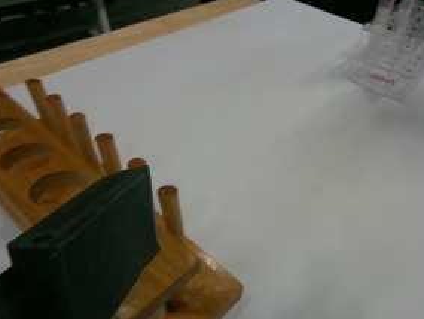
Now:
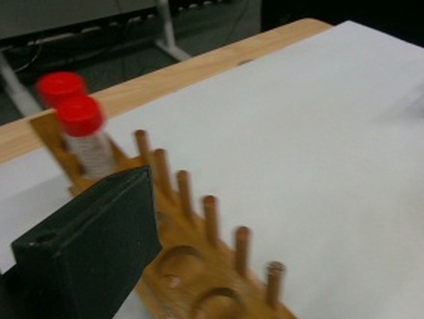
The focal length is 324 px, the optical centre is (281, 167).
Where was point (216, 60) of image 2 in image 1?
[141, 32]
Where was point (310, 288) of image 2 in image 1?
[225, 231]
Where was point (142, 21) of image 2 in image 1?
[72, 10]
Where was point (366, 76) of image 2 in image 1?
[293, 44]
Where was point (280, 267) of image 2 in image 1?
[172, 191]
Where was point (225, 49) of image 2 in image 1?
[151, 23]
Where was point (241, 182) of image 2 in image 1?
[159, 141]
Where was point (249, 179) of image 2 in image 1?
[168, 138]
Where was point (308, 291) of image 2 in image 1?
[223, 234]
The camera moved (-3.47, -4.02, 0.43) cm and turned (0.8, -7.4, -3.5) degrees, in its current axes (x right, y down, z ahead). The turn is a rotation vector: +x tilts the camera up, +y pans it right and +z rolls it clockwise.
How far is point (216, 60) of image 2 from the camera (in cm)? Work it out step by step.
In image 1: (141, 32)
Lens distortion: small
With the camera's turn undone = (141, 32) rotated by (-0.8, 7.4, 3.5) degrees = (197, 36)
Shift in y = 36 - 60 = -24 px
Pixels from centre = 36 - 167 = -131 px
Depth = (focal length * move down - pixels from centre * move ahead) / shift = (324 * (-4.02) - (-131) * 0.43) / (-24) = (-1302.48 - (-56.33)) / (-24) = -1246.15 / (-24) = 51.9 cm
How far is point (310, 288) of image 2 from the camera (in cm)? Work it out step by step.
In image 1: (225, 231)
Lens distortion: small
With the camera's turn undone = (225, 231) rotated by (-0.8, 7.4, 3.5) degrees = (263, 233)
Shift in y = 233 - 288 = -55 px
Pixels from centre = 233 - 167 = 66 px
Depth = (focal length * move down - pixels from centre * move ahead) / shift = (324 * (-4.02) - 66 * 0.43) / (-55) = (-1302.48 - 28.38) / (-55) = -1330.86 / (-55) = 24.2 cm
